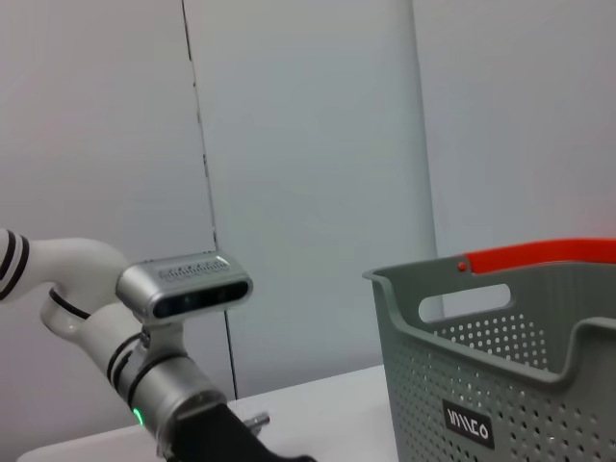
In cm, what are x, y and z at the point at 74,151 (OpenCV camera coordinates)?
(-32.7, -11.1, 80.4)

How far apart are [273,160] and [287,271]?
174mm

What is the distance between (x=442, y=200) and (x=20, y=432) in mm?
692

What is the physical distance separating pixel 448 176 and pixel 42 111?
58.2cm

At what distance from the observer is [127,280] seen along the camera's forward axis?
45.7cm

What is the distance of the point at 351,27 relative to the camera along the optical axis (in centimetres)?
89.7

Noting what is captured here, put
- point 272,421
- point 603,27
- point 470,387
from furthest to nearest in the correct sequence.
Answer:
point 272,421 → point 603,27 → point 470,387

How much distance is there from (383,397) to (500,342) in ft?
0.689

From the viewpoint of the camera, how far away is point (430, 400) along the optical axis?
1.491 ft

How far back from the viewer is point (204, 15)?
837mm

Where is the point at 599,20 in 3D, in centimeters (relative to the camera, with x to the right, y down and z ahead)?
(29.6, -22.0, 60.9)

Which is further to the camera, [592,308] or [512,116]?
[512,116]

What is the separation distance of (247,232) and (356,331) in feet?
0.796

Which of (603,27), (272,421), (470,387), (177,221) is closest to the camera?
(470,387)

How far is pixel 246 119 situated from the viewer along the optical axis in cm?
86.7

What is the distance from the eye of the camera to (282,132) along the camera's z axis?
0.883 meters

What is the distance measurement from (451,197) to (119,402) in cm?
57.1

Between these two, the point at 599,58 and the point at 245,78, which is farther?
the point at 245,78

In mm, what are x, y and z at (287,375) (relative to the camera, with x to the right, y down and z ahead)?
(-41, 226, 923)

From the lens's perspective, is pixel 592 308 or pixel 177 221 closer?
pixel 592 308

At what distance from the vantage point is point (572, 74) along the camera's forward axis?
0.650 metres

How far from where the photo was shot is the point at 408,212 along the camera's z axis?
0.952 meters

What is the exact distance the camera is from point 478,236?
843 millimetres
